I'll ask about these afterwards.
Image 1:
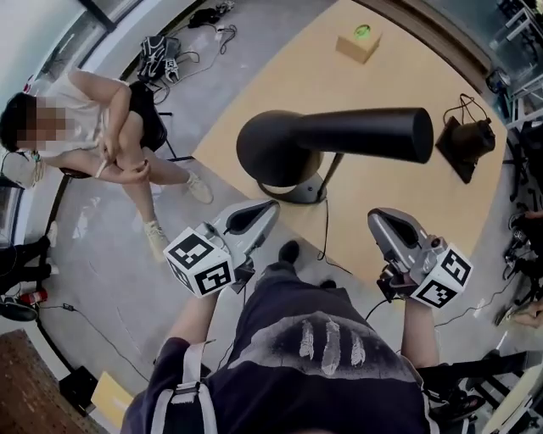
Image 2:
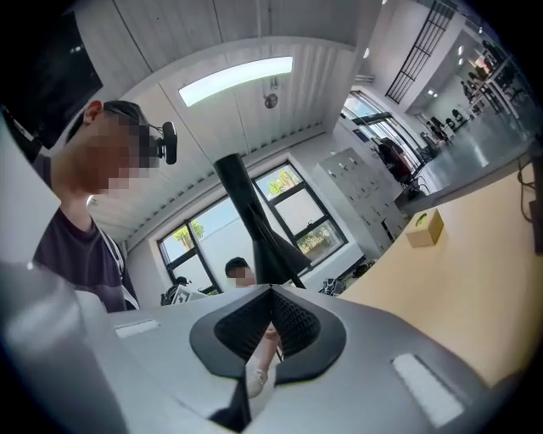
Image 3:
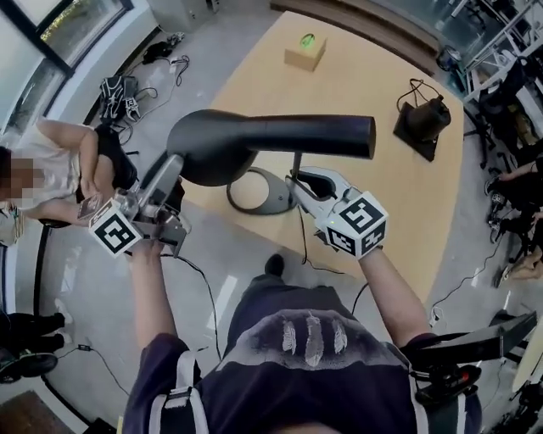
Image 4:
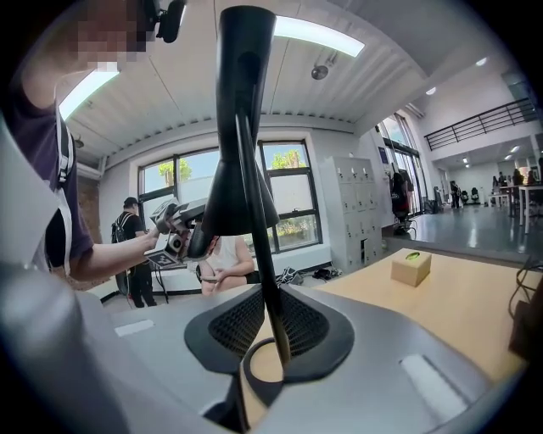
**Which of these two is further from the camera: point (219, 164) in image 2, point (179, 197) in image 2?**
point (179, 197) in image 2

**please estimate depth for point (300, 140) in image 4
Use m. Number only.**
2.38

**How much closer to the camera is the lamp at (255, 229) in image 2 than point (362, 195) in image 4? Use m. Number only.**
1.57

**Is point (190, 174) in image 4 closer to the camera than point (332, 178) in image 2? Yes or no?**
no

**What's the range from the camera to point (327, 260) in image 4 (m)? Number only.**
2.16

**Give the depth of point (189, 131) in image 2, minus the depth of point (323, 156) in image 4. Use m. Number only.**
-0.88

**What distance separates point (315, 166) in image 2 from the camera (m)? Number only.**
1.97

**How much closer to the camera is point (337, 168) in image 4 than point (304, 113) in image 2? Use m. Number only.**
0.31

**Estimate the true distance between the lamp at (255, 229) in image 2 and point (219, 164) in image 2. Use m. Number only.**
0.12

